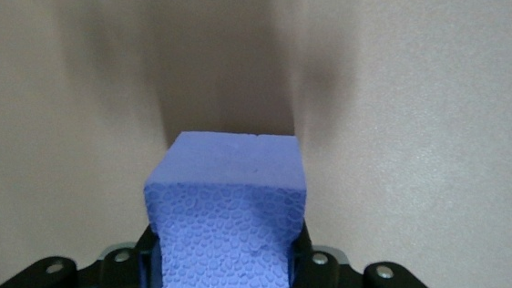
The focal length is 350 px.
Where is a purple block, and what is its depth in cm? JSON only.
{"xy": [226, 192], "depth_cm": 12.6}
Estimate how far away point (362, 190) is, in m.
0.18
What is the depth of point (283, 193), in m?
0.12
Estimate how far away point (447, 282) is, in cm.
19.0
